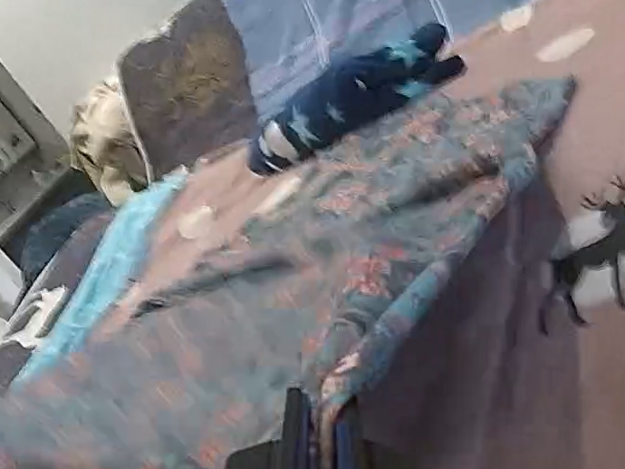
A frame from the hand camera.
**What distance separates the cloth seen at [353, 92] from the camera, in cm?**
Roughly 64.3 cm.

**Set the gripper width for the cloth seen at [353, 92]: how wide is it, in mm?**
Best guess: 83 mm.

